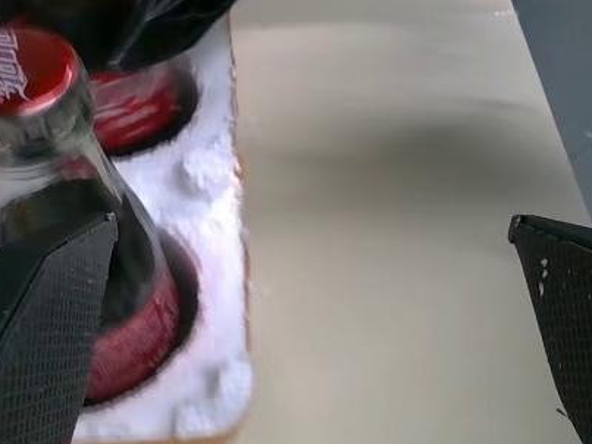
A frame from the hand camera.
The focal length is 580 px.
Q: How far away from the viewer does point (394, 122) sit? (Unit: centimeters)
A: It's 35.3 cm away.
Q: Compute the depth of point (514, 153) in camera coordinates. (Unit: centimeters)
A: About 34.5 cm from the camera.
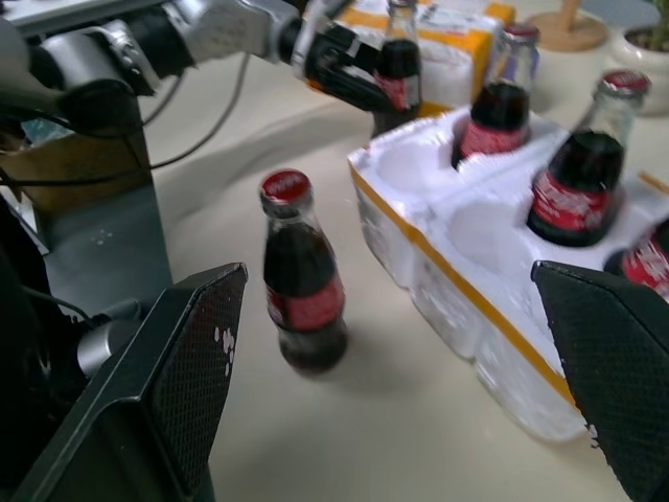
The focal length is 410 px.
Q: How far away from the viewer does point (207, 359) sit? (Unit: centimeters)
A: It's 7.4 cm away.
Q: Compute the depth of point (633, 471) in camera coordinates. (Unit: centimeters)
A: About 6.8 cm from the camera.
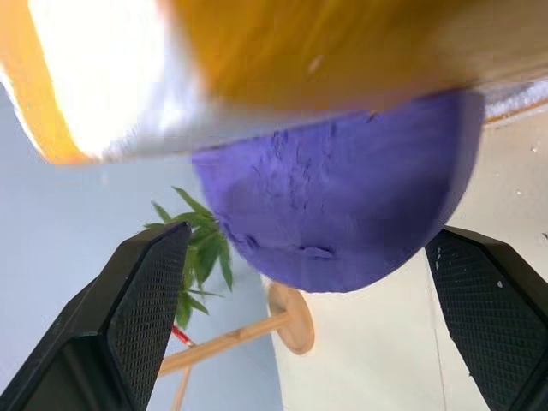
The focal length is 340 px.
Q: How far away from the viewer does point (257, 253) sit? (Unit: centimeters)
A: It's 11.1 cm away.
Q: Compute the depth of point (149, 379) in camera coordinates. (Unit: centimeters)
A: About 7.2 cm from the camera.
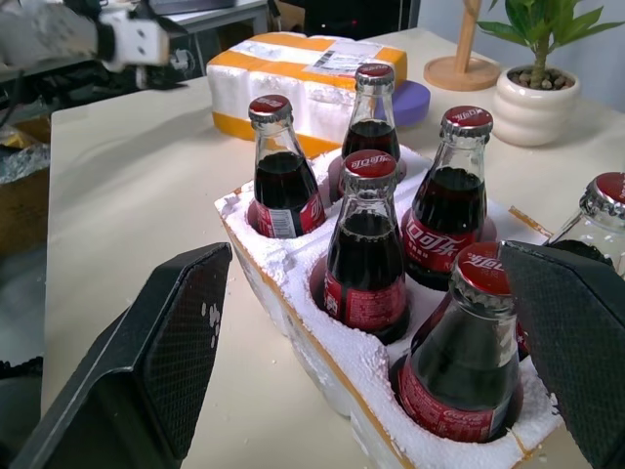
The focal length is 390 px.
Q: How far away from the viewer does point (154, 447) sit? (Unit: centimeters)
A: It's 6.3 cm away.
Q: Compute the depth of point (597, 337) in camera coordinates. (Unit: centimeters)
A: About 6.6 cm from the camera.
